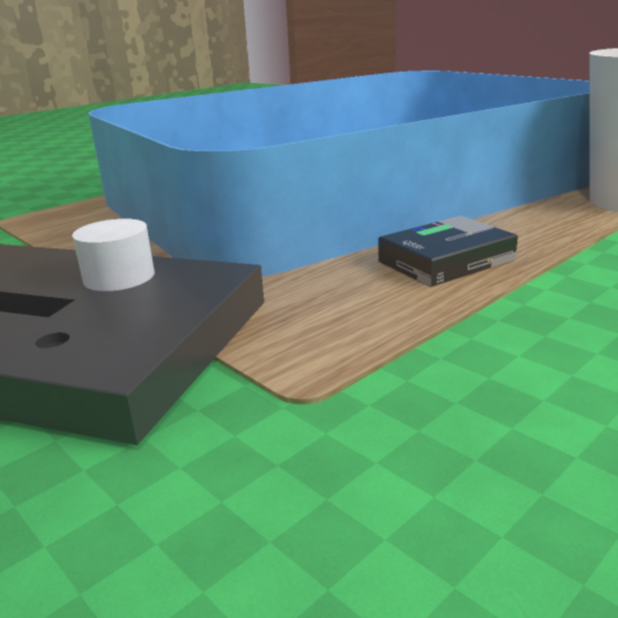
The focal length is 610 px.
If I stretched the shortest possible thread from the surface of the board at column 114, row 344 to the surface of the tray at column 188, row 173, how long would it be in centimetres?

2

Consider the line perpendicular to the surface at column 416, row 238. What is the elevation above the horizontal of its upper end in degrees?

90

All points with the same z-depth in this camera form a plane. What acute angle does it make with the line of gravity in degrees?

26

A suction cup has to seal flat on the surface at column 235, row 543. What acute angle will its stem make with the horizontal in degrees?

90

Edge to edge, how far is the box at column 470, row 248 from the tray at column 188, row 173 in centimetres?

2

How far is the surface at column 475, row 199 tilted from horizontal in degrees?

90

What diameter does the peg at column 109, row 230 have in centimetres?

3

